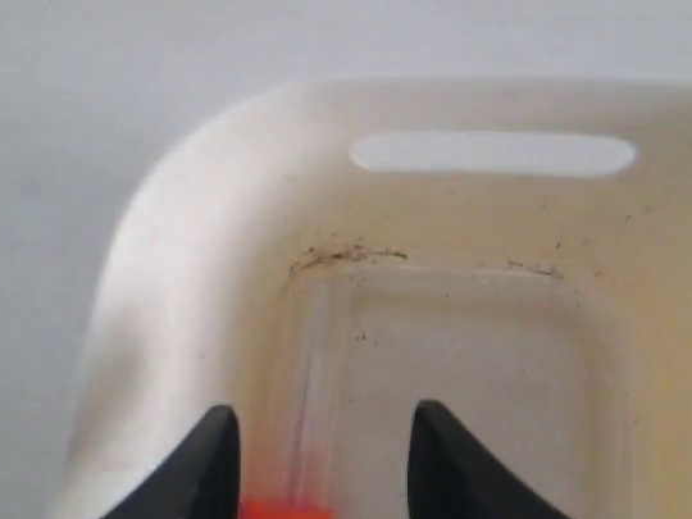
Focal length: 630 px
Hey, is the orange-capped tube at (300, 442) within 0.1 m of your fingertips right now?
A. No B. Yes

A.

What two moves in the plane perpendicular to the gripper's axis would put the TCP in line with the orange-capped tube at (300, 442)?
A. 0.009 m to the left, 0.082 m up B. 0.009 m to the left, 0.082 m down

B.

